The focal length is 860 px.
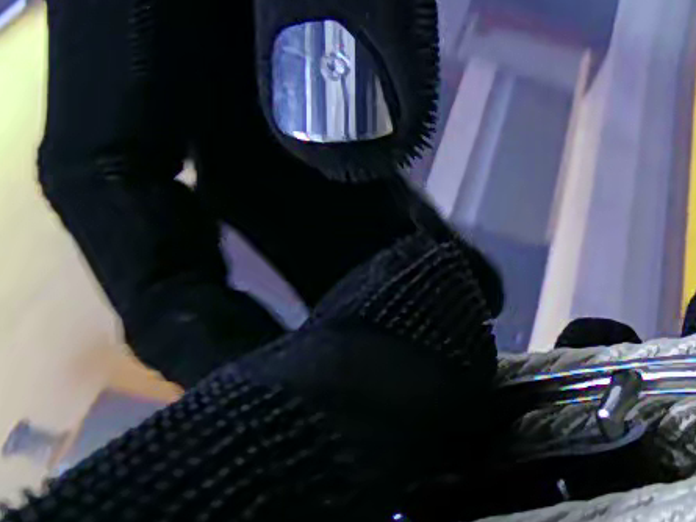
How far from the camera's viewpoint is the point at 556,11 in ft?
2.78

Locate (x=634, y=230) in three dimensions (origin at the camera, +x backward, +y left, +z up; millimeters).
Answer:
(-668, -229, 27)

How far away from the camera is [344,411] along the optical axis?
3.19 inches

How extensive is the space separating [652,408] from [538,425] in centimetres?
1.3

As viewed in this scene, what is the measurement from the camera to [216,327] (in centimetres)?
15.3

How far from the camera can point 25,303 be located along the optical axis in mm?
578

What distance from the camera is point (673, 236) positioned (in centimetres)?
66.7

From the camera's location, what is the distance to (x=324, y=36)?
0.11 meters

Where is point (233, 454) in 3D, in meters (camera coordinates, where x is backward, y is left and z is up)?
(-0.074, 0.009, -0.016)

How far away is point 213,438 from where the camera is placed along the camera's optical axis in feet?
0.25

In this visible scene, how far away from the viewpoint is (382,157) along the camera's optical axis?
11.5 centimetres

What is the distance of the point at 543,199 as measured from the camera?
0.68m

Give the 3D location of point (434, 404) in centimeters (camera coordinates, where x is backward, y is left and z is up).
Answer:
(-8.7, -0.9, -1.4)
